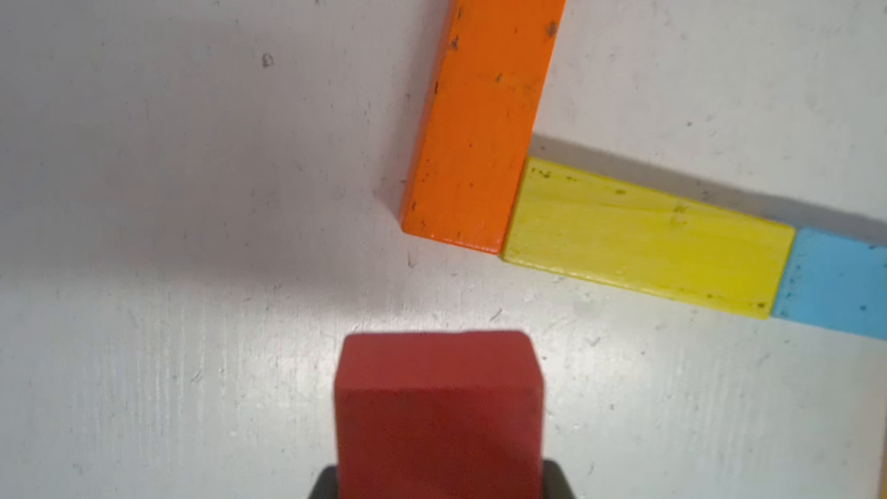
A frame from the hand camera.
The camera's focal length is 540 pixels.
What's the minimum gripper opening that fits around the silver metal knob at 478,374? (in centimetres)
I don't see a silver metal knob.

Judging by the image, how wide do you think the yellow block at 644,236 is? (in centimetres)
Probably around 2.7 cm.

